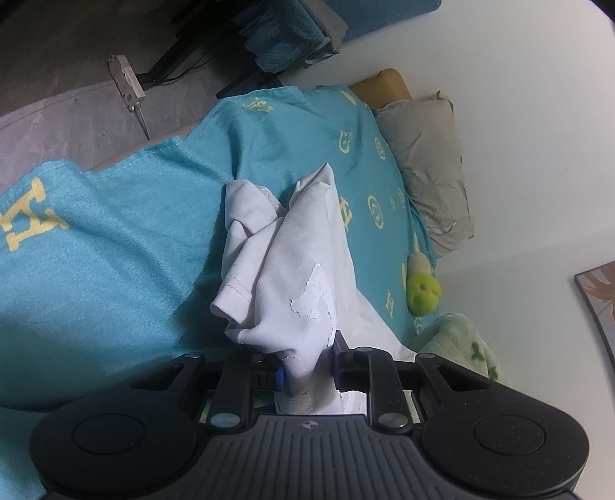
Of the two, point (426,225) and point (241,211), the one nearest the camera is point (241,211).
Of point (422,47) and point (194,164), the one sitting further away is point (422,47).
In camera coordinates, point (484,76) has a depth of 850 mm.
